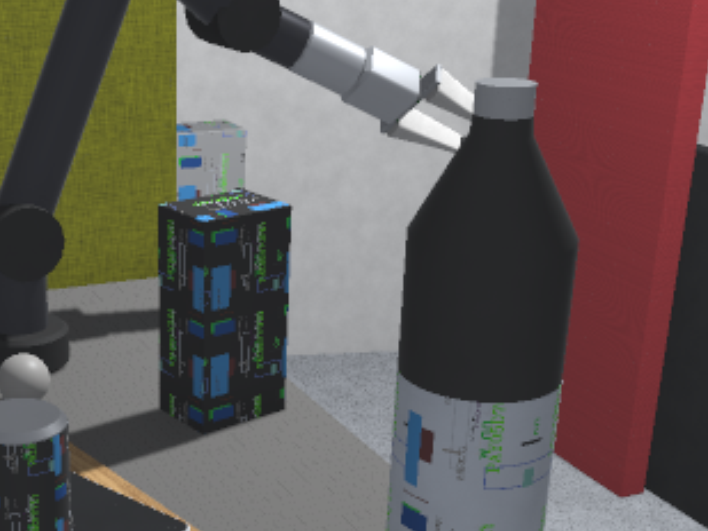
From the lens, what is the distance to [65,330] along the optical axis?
105.1cm

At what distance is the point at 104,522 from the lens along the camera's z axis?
783 mm

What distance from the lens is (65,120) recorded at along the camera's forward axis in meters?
0.997

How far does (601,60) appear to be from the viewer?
283.4 centimetres

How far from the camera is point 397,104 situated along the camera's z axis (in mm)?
1203

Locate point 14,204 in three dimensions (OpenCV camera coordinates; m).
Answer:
(-0.279, -0.051, 0.997)

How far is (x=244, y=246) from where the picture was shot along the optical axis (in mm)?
922

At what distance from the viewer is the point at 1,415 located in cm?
63.9

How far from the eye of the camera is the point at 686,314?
279.8 cm

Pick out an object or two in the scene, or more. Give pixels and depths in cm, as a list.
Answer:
- box [223, 307]: 92.3 cm
